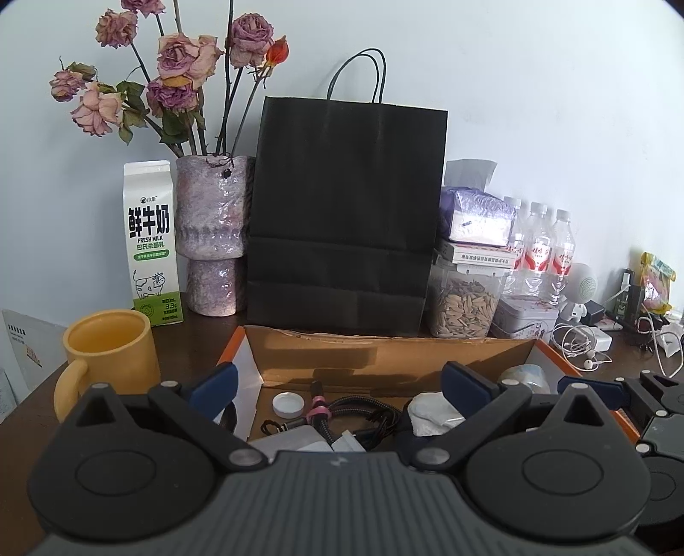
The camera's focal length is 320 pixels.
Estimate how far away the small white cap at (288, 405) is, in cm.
30.0
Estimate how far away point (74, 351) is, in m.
0.197
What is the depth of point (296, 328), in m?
0.460
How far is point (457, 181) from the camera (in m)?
0.449
